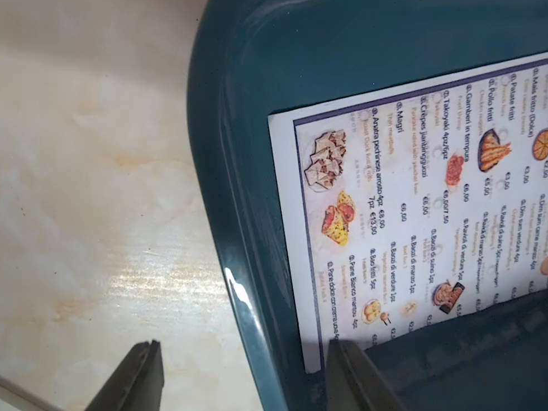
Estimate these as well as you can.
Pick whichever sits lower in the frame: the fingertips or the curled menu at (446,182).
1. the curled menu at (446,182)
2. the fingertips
2
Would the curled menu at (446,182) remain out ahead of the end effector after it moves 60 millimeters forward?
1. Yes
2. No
1
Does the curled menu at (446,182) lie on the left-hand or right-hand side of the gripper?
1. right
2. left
1
